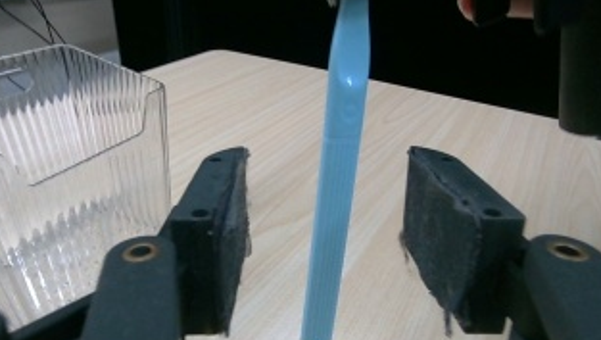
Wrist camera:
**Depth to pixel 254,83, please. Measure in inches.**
21.4 in from the camera.

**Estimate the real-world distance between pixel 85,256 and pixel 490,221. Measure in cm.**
About 20.7 cm apart.

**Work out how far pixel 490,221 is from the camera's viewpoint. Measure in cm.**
Roughly 7.1 cm.

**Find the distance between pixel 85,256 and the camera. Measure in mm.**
About 216 mm from the camera.

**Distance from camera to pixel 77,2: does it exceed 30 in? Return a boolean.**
True

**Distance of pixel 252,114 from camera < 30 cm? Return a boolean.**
False

